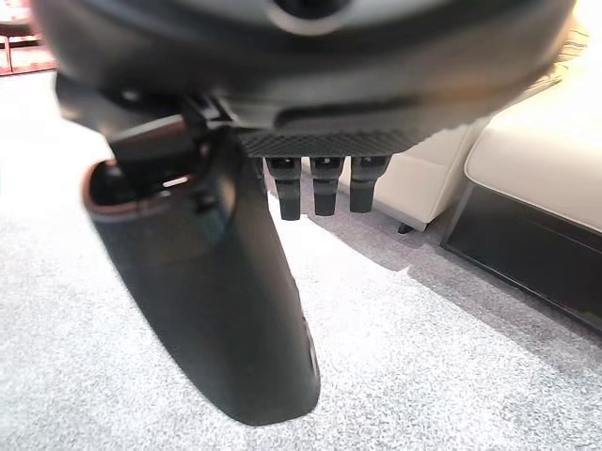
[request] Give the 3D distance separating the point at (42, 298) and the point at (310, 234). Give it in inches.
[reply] About 24.1 inches.
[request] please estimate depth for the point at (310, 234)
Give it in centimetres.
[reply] 77.0 centimetres, roughly.
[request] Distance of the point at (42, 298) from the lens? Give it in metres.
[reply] Depth: 0.593 metres.
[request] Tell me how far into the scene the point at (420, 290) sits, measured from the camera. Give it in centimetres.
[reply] Close to 61.3 centimetres.
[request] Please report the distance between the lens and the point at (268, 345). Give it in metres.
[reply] The depth is 0.066 metres.
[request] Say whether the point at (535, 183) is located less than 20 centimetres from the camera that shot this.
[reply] No.
